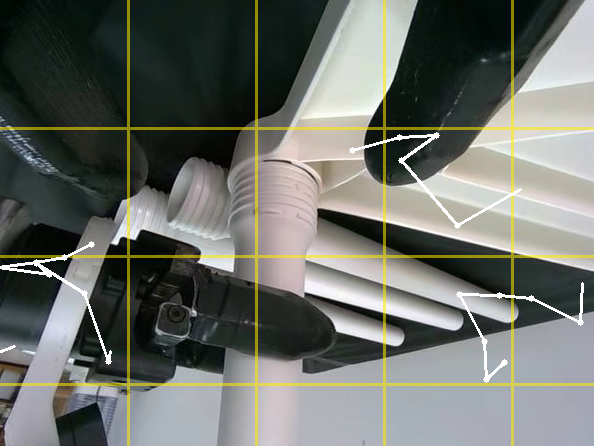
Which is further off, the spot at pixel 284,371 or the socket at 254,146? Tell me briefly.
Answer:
The socket at 254,146, I'd say.
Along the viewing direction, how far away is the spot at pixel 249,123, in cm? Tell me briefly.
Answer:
That's 24.1 centimetres.
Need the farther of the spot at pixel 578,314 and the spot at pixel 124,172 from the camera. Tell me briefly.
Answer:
I'd go with the spot at pixel 578,314.
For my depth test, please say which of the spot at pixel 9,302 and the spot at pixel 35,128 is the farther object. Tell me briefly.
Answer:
The spot at pixel 9,302 is the more distant one.
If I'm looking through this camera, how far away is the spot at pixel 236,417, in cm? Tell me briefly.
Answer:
Roughly 15.4 centimetres from the viewpoint.
